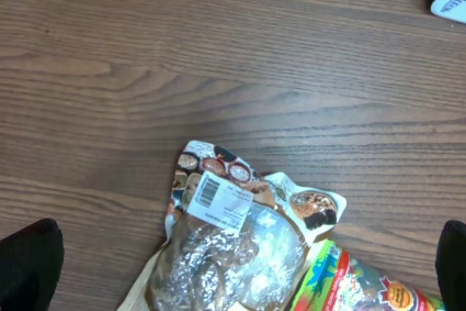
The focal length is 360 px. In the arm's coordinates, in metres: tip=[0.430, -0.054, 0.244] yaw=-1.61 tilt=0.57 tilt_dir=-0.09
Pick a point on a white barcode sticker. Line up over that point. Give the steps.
White barcode sticker: at (219, 204)
Where the gripper would land: (236, 180)
Gap right in the picture ~ -0.014 m
Gap up in the picture ~ -0.021 m
Picture right, in the arm's axes = (cos(yaw), sin(yaw)) = (cos(-1.61), sin(-1.61)) = (-0.039, -0.999)
Picture up, in the arm's axes = (-sin(yaw), cos(yaw)) = (0.999, -0.039)
Move = gap right * picture right + gap up * picture up = -0.014 * (-0.039, -0.999) + (-0.021) * (0.999, -0.039) = (-0.020, 0.015) m
Target = tip + move = (0.430, -0.054) + (-0.020, 0.015) = (0.410, -0.039) m
Length of the move = sqrt((-0.020)**2 + 0.015**2) = 0.025 m
Lined up before moving (within 0.02 m)? 0.025 >= 0.02, so no
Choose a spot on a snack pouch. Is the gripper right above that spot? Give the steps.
Snack pouch: at (251, 222)
Where the gripper would land: (236, 180)
Gap right in the picture ~ 0.013 m
Gap up in the picture ~ -0.036 m
Picture right, in the arm's axes = (cos(yaw), sin(yaw)) = (cos(-1.61), sin(-1.61)) = (-0.039, -0.999)
Picture up, in the arm's axes = (-sin(yaw), cos(yaw)) = (0.999, -0.039)
Move = gap right * picture right + gap up * picture up = 0.013 * (-0.039, -0.999) + (-0.036) * (0.999, -0.039) = (-0.036, -0.012) m
Target = tip + move = (0.430, -0.054) + (-0.036, -0.012) = (0.394, -0.066) m
Length of the move = sqrt((-0.036)**2 + (-0.012)**2) = 0.038 m
Lined up (within 0.02 m)? 0.038 >= 0.02, so no
